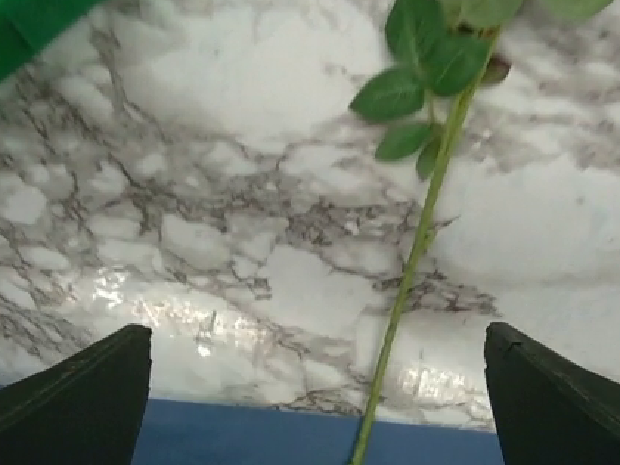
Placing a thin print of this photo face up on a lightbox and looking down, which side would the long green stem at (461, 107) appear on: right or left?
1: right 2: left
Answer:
1
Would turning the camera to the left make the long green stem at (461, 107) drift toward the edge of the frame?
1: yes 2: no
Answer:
1
